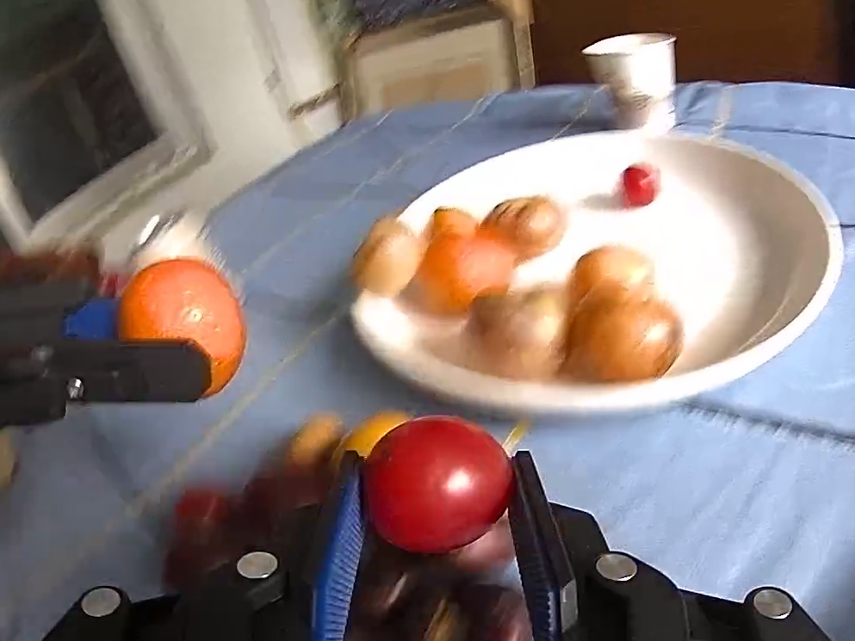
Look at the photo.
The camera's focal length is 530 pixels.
> From where this photo was taken, how far away is the paper cup @ 634,66 in millimetres?
386 mm
> From where this photo was taken, how far away is the round red tomato @ 437,482 in millimetres?
102 mm
> From where this photo was taken, how far away is the white plate in millimetres?
257 mm
> Width across the round red tomato @ 437,482, please. Answer in millimetres.
31 mm
